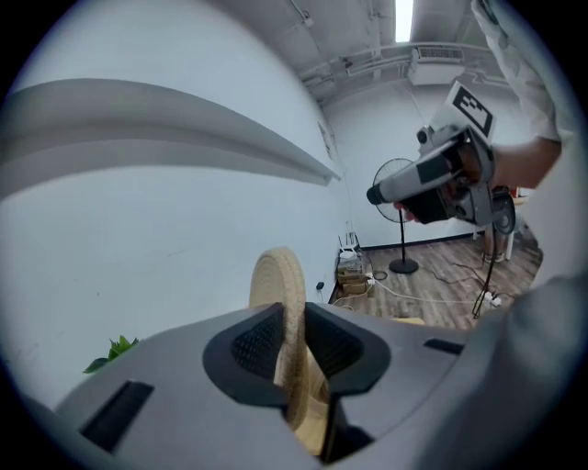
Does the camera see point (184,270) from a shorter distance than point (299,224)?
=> yes
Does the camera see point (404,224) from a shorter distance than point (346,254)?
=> no
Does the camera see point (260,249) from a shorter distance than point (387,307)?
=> yes
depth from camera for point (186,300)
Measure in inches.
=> about 13.4 inches
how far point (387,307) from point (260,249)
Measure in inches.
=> about 54.2 inches
